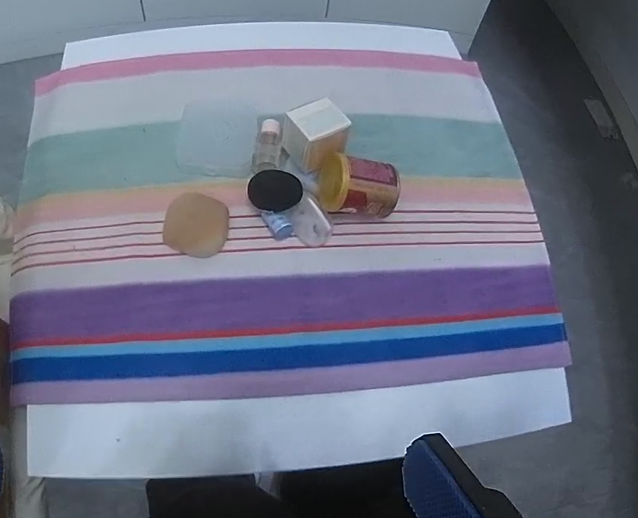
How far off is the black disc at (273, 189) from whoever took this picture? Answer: The camera is separated from the black disc at (273, 189) by 46.2 centimetres.
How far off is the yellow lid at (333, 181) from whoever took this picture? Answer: The camera is separated from the yellow lid at (333, 181) by 44.9 centimetres.
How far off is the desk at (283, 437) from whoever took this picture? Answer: The camera is separated from the desk at (283, 437) by 39.6 centimetres.
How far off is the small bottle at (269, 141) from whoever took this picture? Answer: The camera is separated from the small bottle at (269, 141) by 48.9 centimetres.
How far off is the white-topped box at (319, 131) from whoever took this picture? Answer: The camera is separated from the white-topped box at (319, 131) by 44.3 centimetres.
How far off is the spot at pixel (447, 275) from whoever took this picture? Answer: The camera is separated from the spot at pixel (447, 275) by 48.5 centimetres.
